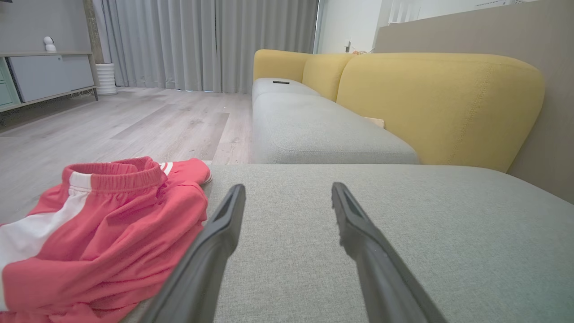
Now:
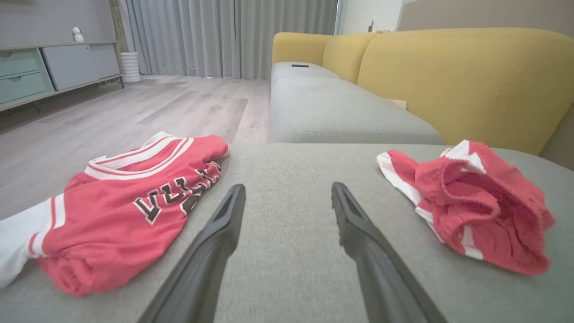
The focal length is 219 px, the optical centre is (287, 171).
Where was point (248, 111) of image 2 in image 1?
[229, 126]
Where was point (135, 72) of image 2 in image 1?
[110, 84]
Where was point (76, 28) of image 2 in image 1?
[48, 38]
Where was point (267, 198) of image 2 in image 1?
[253, 229]
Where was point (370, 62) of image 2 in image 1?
[348, 81]
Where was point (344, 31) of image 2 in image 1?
[322, 50]
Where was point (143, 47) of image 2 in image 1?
[120, 59]
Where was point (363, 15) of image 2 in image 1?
[340, 35]
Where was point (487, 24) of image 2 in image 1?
[454, 49]
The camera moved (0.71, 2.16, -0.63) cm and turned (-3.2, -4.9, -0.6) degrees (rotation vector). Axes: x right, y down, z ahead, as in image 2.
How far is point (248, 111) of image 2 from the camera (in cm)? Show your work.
In image 1: (229, 126)
Lens distortion: small
Without the rotation = (229, 126) rotated by (3.2, 4.9, 0.6) degrees = (249, 114)
Disparity in y = 114 − 111 = 3 px, too small to triangulate
Estimated depth ≈ 199.5 cm
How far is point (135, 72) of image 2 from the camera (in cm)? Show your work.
In image 1: (110, 84)
Lens distortion: too large to triangulate
Estimated depth ≈ 286.4 cm
